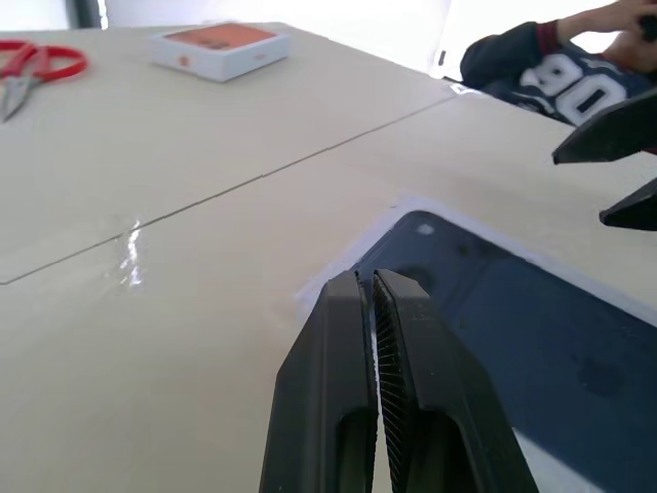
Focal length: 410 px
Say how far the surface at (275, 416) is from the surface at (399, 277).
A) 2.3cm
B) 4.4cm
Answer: B
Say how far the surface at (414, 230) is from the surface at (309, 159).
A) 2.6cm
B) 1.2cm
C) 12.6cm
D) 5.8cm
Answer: C
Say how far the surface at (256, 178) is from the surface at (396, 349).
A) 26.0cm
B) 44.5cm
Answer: A
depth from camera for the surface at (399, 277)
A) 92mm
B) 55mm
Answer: A
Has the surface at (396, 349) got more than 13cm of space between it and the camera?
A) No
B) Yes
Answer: A
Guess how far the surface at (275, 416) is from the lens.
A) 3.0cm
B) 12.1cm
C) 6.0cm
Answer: C
